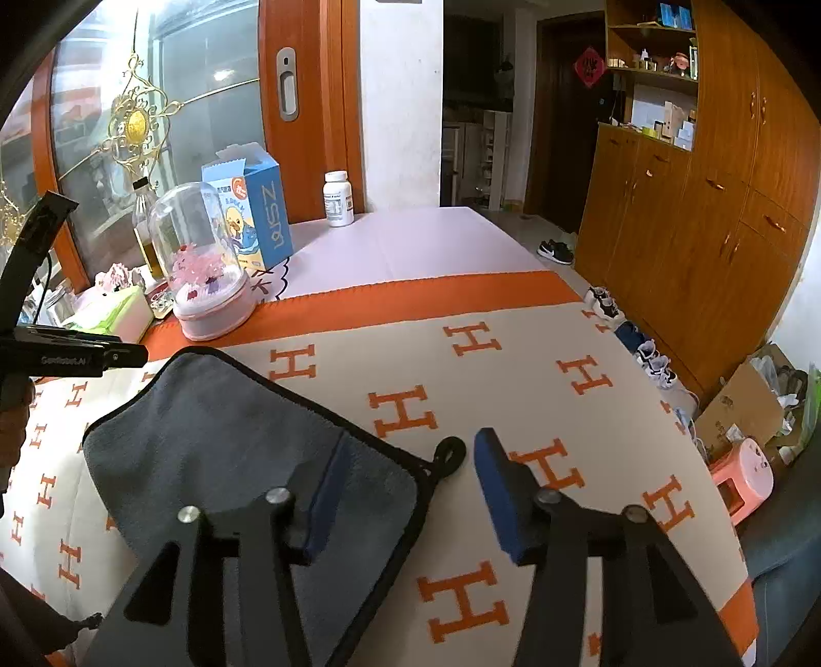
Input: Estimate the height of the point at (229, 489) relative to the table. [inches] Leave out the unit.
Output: 0.6
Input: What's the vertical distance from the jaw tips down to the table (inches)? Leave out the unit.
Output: 3.4
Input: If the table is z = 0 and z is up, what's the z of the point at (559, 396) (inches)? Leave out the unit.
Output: 0.0
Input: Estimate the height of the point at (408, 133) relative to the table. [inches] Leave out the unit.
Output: 6.5
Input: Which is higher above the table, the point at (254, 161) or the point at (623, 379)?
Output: point at (254, 161)
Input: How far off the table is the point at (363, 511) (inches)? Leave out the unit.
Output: 0.6
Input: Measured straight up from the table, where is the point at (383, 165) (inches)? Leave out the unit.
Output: 3.8
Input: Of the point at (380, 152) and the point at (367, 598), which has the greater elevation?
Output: point at (380, 152)
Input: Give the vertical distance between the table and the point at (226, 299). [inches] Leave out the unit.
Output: 1.5
